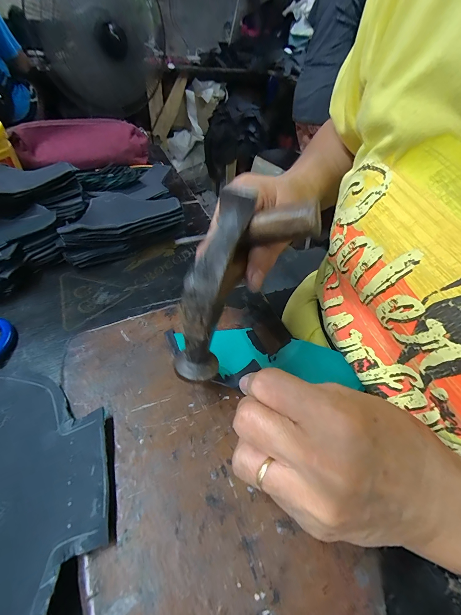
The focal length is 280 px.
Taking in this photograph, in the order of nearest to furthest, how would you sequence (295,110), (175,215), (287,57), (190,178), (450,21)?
1. (450,21)
2. (175,215)
3. (295,110)
4. (287,57)
5. (190,178)

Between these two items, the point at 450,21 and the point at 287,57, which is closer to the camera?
the point at 450,21

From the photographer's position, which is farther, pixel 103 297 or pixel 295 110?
pixel 295 110

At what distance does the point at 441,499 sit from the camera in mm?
136

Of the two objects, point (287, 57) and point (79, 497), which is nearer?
point (79, 497)

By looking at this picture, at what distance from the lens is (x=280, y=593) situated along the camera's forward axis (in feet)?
0.451

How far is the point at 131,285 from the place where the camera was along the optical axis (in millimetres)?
315

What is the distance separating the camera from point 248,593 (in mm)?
137

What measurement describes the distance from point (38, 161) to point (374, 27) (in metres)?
0.526

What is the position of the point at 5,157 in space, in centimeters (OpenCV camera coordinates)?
(-33.9, -22.7, 40.9)

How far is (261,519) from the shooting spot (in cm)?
15.6

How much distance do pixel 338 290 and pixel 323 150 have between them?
16.4 cm

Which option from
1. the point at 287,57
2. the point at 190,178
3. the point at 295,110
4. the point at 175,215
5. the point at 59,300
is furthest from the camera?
the point at 190,178

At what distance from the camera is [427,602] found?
0.151 meters

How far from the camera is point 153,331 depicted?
24.7 centimetres

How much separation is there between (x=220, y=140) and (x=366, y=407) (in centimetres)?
175.6

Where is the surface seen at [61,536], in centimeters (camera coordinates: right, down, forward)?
(-8.7, 11.8, 14.3)

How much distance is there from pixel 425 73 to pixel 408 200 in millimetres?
69

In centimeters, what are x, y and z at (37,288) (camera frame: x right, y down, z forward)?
(-21.3, -2.1, 30.2)

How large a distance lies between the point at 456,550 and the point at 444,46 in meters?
0.259

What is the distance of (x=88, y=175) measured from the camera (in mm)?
428

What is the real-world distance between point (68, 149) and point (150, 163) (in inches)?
5.74

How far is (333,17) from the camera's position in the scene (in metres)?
0.864
